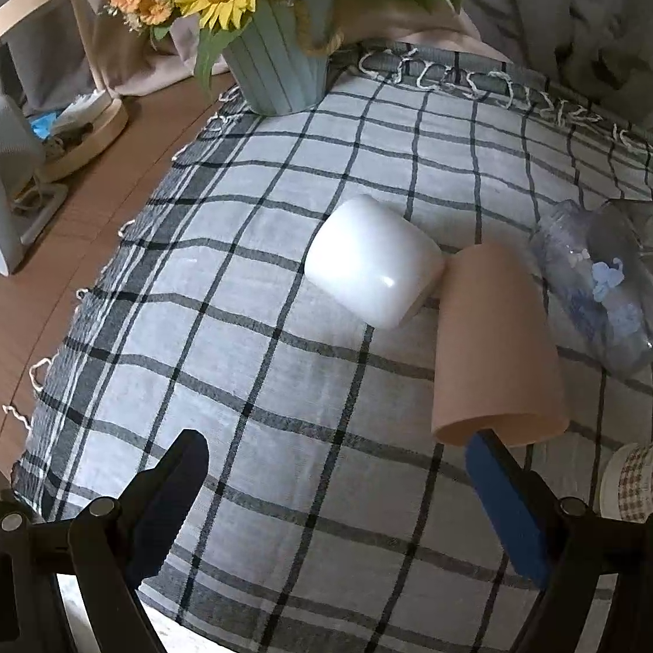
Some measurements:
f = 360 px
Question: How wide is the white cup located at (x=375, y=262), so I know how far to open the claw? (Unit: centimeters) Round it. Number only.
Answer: 7

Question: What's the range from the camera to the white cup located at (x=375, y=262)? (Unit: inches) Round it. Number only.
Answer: 8

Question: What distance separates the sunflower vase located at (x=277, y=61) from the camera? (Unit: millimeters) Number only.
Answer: 285

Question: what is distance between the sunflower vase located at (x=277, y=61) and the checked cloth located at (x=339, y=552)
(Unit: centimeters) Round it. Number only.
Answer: 42

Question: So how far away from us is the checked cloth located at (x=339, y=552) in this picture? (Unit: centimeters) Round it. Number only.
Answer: 18

